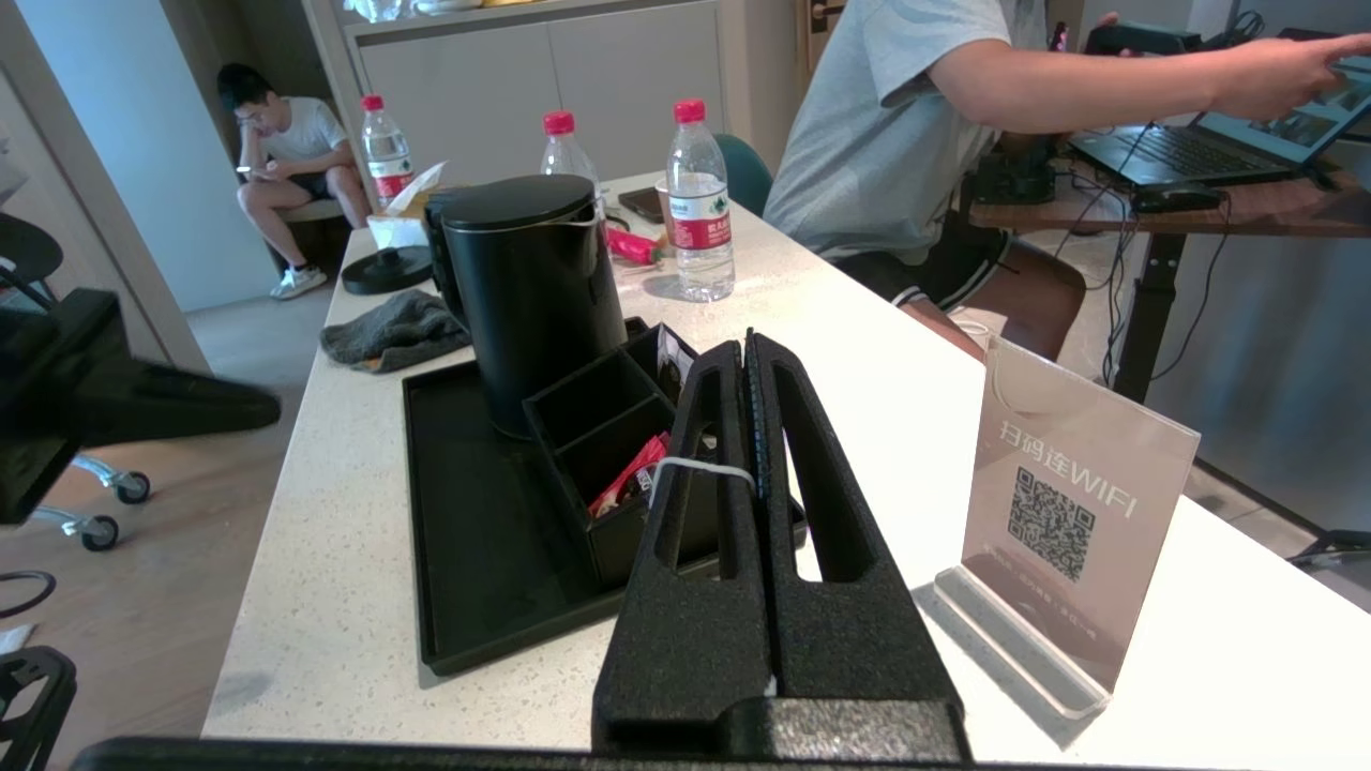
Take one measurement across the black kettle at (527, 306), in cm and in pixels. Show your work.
True size: about 12.7 cm
Edge pixels: (460, 320), (615, 288)
Apparent size = sqrt((615 - 460)^2 + (320 - 288)^2) = 158 px
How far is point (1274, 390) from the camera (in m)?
1.370
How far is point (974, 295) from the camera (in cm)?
132.8
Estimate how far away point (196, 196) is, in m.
3.046
